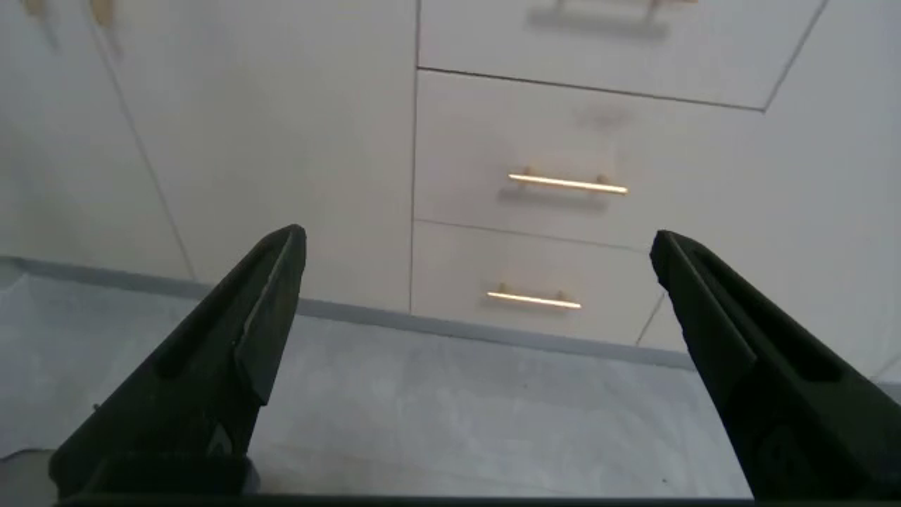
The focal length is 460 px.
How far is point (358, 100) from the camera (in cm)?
57.1
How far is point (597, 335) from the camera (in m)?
0.837
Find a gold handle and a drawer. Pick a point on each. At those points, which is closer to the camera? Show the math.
Gold handle: pixel (499, 295), depth ≈ 77.0 cm
Drawer: pixel (706, 49), depth ≈ 49.1 cm
Comparison: 49.1 < 77.0
Closer to the camera: drawer
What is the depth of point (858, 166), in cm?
56.7
